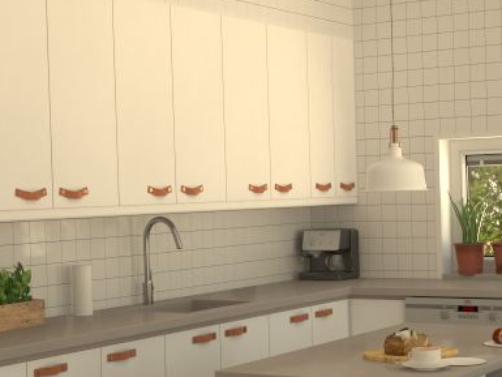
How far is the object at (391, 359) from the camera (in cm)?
403.7
